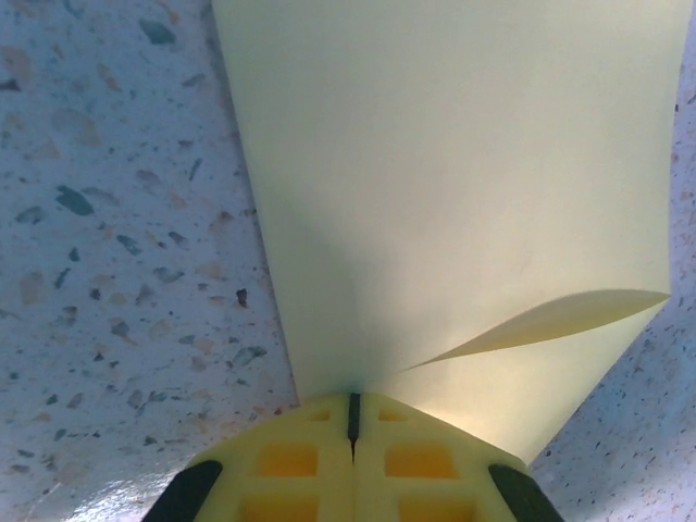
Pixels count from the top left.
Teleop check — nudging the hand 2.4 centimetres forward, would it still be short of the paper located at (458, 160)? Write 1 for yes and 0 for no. 0
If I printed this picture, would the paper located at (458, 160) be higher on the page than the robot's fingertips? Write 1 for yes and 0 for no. 1
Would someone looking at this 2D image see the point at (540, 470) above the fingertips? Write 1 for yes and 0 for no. 0
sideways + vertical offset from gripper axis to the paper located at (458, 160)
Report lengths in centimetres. right 2.0 centimetres; up 5.3 centimetres
